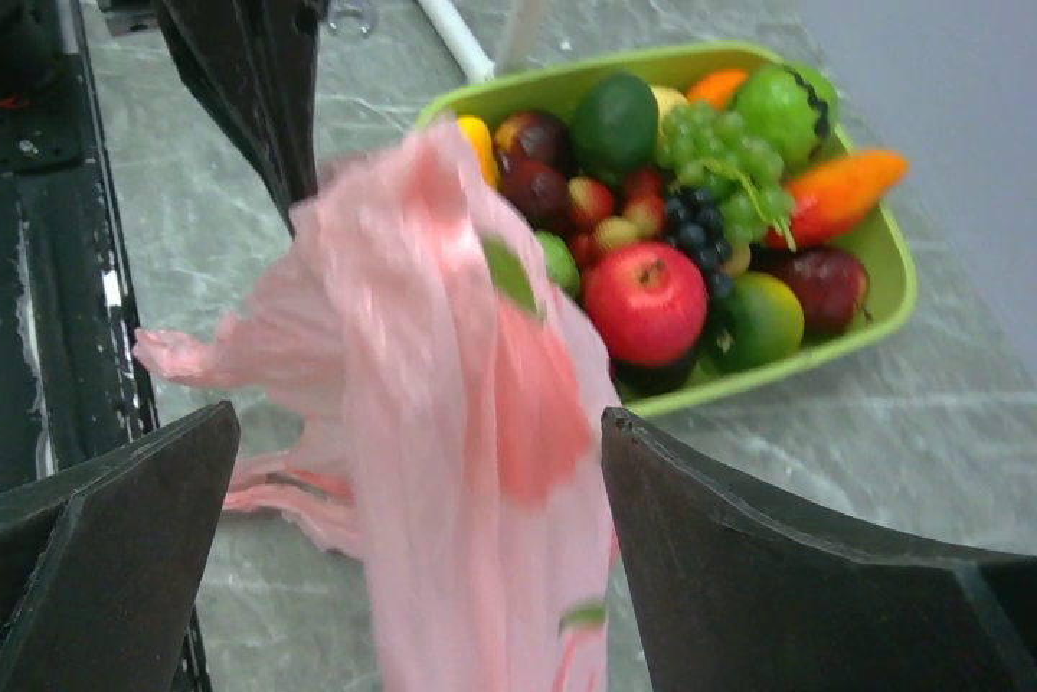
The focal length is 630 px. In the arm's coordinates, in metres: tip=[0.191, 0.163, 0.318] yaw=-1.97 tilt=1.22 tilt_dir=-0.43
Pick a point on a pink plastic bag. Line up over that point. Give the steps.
Pink plastic bag: pixel (450, 392)
Going straight down, the gripper lands at: (413, 421)
Offset right in the image ≈ 0.004 m
Offset up in the image ≈ -0.003 m
Image right, in the arm's axes = (cos(yaw), sin(yaw)) = (cos(-1.97), sin(-1.97)) = (-0.389, -0.921)
Image up, in the arm's axes = (-sin(yaw), cos(yaw)) = (0.921, -0.389)
Move = offset right × image right + offset up × image up = 0.004 × (-0.389, -0.921) + (-0.003) × (0.921, -0.389) = (-0.004, -0.003) m
Goal = tip + move = (0.191, 0.163) + (-0.004, -0.003) = (0.187, 0.160) m
Length of the move = √((-0.004)² + (-0.003)²) = 0.005 m
Already lined up (within 0.02 m)? 0.005 < 0.02, so yes
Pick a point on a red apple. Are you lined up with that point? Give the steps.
Red apple: pixel (644, 289)
Going straight down, the gripper lands at: (413, 421)
Offset right in the image ≈ 0.155 m
Offset up in the image ≈ 0.136 m
Image right, in the arm's axes = (cos(yaw), sin(yaw)) = (cos(-1.97), sin(-1.97)) = (-0.389, -0.921)
Image up, in the arm's axes = (-sin(yaw), cos(yaw)) = (0.921, -0.389)
Move = offset right × image right + offset up × image up = 0.155 × (-0.389, -0.921) + 0.136 × (0.921, -0.389) = (0.065, -0.196) m
Goal = tip + move = (0.191, 0.163) + (0.065, -0.196) = (0.256, -0.033) m
Length of the move = √(0.065² + (-0.196)²) = 0.206 m
Lined up (within 0.02 m)? 0.206 ≥ 0.02, so no
